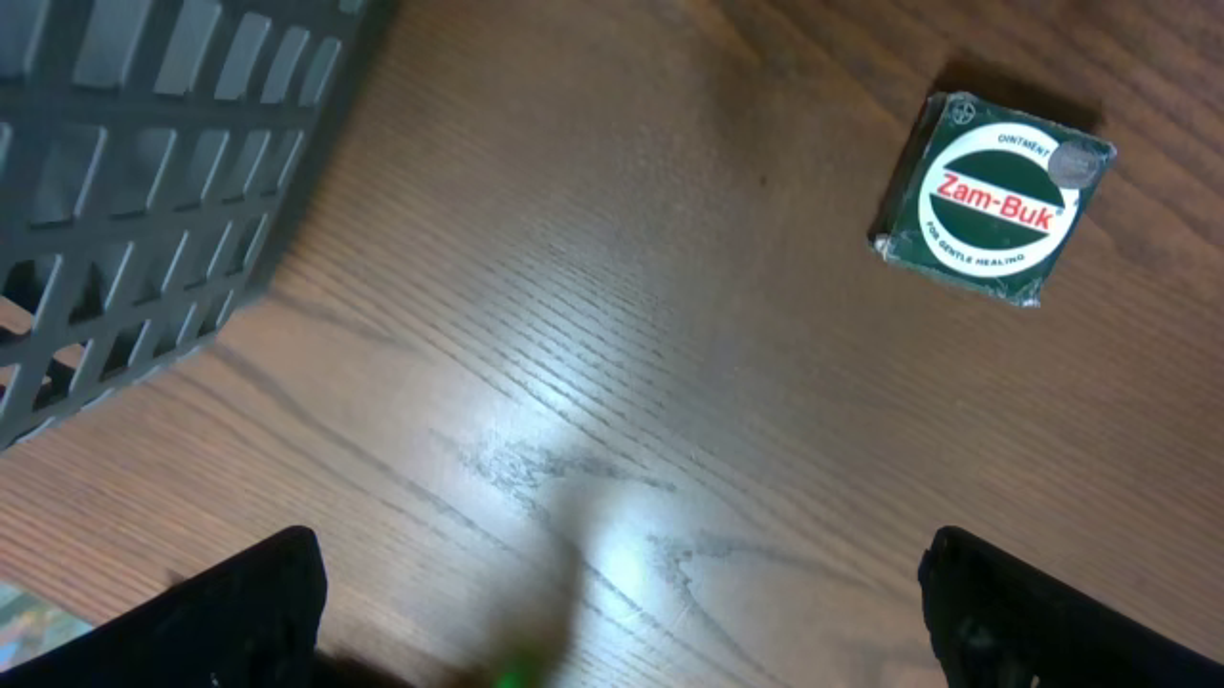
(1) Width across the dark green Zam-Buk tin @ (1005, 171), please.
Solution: 6.4 cm
